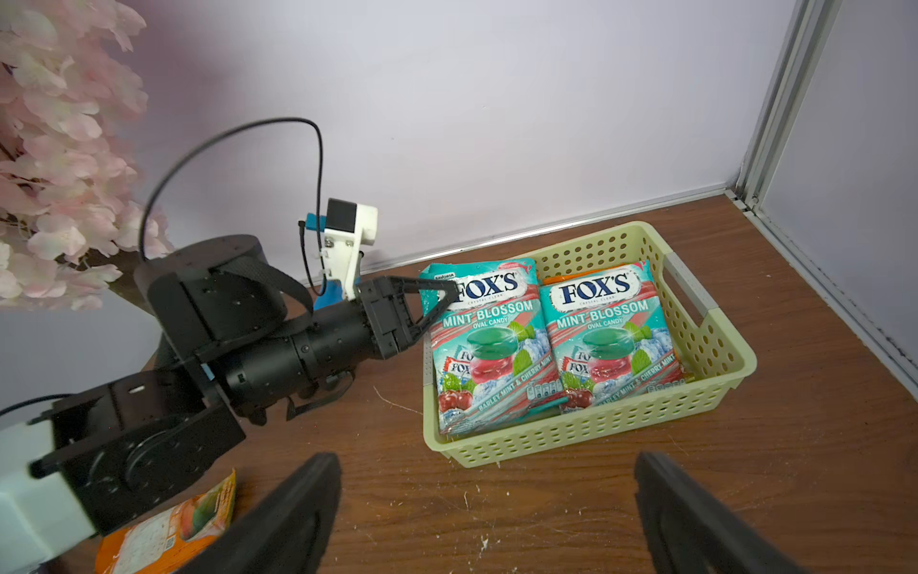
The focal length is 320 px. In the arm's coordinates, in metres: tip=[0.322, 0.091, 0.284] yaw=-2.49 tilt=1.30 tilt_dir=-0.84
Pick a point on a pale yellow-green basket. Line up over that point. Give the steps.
Pale yellow-green basket: at (596, 433)
Where the gripper would land: below the image
Gap right in the image ≈ 0.057 m
Gap up in the image ≈ 0.115 m
Image right, in the arm's axes = (cos(yaw), sin(yaw)) = (cos(-2.49), sin(-2.49)) = (-0.795, -0.606)
Image up, in the arm's axes = (-sin(yaw), cos(yaw)) = (0.606, -0.795)
Move = gap right · image right + gap up · image up = 0.057 · (-0.795, -0.606) + 0.115 · (0.606, -0.795) = (0.024, -0.126) m
Goal = tip + move = (0.322, 0.091) + (0.024, -0.126) = (0.346, -0.035) m
Length of the move = √(0.024² + (-0.126)²) = 0.128 m
Lined up before moving (within 0.02 m)? 0.128 ≥ 0.02, so no
